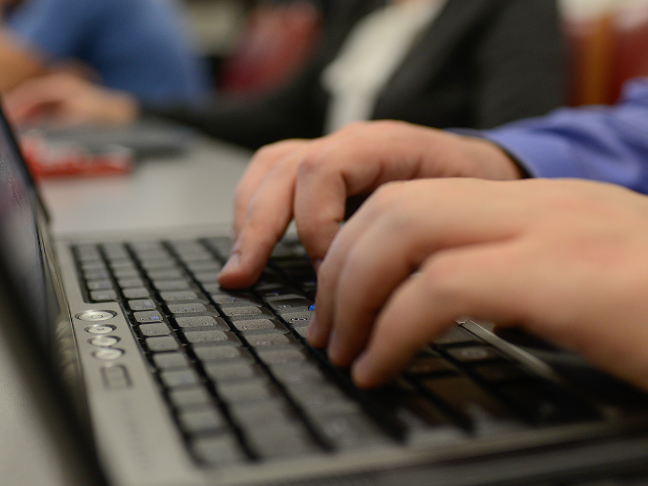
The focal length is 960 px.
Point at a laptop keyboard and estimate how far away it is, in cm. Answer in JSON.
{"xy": [293, 381], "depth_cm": 36.4}
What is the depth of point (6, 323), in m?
0.29
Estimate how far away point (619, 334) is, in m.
0.34
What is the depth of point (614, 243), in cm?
35.6
